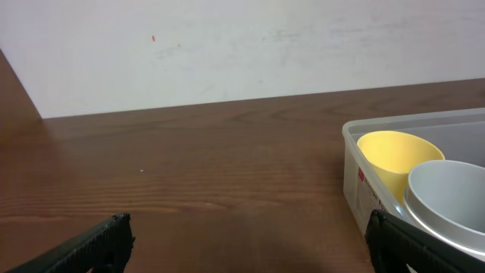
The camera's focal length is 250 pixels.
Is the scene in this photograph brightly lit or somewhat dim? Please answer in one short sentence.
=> The scene is somewhat dim, with soft and muted lighting.
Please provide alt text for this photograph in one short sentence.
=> A brown wood-look surface in front of a pale wall, with a grey container holding yellow and white items at the right and dark gripper fingers at the lower edges.
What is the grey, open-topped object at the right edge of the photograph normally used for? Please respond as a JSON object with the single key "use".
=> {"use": "holding or storing items"}
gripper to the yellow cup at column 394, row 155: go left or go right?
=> Right.
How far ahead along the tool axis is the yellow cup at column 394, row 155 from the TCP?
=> 17.0 centimeters.
